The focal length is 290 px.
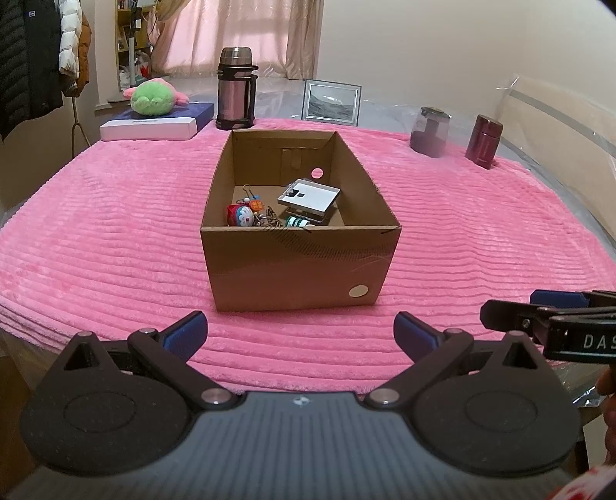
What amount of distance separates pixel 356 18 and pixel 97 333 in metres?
1.703

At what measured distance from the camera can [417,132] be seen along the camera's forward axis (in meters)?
0.858

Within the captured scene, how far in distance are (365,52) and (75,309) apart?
1667 mm

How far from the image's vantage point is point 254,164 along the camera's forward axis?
1.869ft

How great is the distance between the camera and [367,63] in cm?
134.8

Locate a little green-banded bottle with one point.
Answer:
[297,222]

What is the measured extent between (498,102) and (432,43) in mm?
608

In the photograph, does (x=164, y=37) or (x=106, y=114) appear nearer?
(x=106, y=114)

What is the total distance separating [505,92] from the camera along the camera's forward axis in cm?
133.6

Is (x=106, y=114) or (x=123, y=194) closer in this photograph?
(x=123, y=194)

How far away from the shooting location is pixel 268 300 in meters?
0.345

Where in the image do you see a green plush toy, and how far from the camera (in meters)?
(152, 101), 0.764 meters

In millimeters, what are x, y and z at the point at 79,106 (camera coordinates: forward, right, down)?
(1289, -1437, -893)

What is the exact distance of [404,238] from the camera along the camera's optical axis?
19.65 inches

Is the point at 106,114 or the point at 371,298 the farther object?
the point at 106,114

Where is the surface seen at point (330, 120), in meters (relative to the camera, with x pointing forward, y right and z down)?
(1.012, 0.111, -0.464)

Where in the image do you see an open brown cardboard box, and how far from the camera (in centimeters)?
(300, 265), 31.3 centimeters

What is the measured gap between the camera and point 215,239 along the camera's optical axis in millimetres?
282

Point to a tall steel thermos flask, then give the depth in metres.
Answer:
(236,90), 0.815 metres

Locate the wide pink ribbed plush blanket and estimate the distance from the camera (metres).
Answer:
(481, 231), 0.545 metres

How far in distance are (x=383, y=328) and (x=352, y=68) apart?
150.1 cm

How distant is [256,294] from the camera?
0.335 meters
